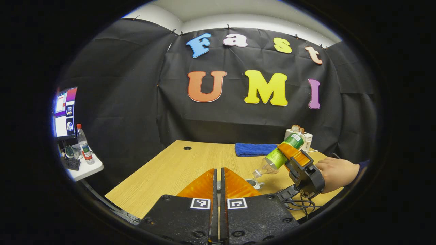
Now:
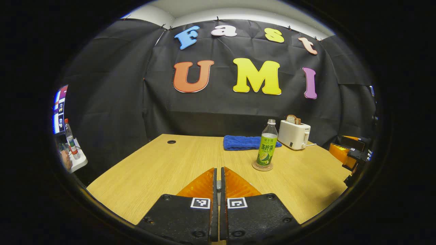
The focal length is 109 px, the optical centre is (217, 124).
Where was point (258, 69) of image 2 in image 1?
[267, 81]
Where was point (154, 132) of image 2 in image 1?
[168, 138]
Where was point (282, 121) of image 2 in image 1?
[287, 131]
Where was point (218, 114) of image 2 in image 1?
[230, 123]
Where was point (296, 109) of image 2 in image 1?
[300, 118]
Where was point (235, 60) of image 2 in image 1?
[246, 72]
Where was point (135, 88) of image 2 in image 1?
[149, 95]
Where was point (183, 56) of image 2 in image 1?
[196, 65]
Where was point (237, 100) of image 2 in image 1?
[247, 110]
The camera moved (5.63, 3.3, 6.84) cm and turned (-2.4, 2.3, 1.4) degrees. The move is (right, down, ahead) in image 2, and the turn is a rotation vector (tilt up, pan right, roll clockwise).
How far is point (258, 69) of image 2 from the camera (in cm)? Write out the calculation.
In image 1: (267, 81)
Lens distortion: too large to triangulate
Depth ≈ 65.2 cm
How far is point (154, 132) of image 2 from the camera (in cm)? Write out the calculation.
In image 1: (168, 138)
Lens distortion: too large to triangulate
Depth ≈ 80.0 cm
